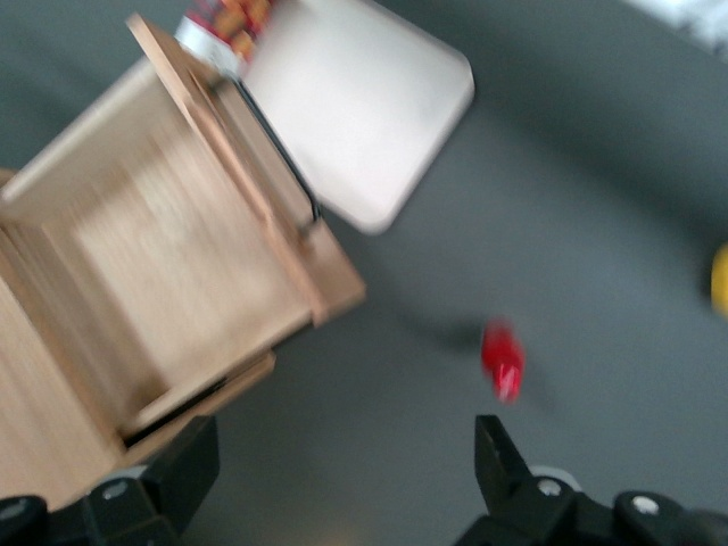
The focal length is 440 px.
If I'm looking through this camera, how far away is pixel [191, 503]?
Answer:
125 millimeters.
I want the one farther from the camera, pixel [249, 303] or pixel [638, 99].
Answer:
Pixel [638, 99].
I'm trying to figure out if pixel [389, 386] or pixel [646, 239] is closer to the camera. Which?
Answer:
Pixel [646, 239].
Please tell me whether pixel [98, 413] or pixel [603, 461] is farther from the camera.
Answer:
Pixel [603, 461].
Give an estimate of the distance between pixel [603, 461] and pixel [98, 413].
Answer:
641 millimeters.
